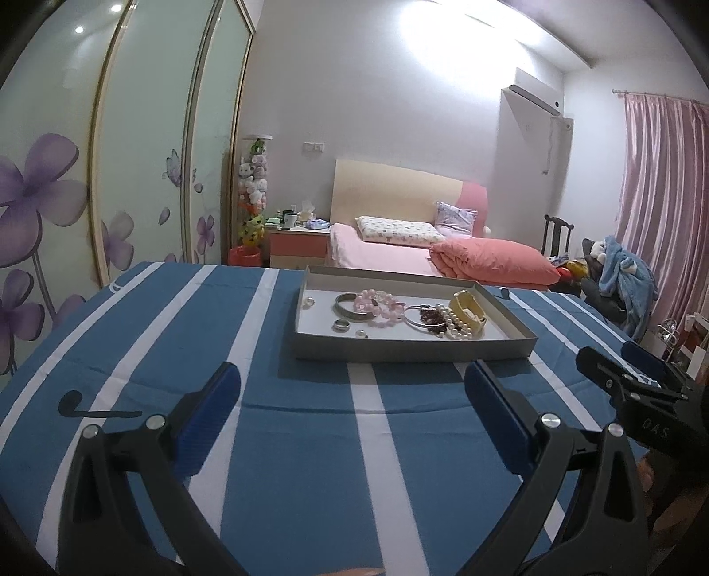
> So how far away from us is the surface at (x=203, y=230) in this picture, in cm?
Around 160.8 cm.
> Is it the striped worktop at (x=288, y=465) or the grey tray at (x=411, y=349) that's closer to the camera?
The striped worktop.
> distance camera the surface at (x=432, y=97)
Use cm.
Around 195.3 cm.
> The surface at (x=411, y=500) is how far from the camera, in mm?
Around 151 mm.
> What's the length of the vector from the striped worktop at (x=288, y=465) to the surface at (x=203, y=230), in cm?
Around 180.9 cm.
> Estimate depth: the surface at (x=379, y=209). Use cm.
Around 225.6 cm.
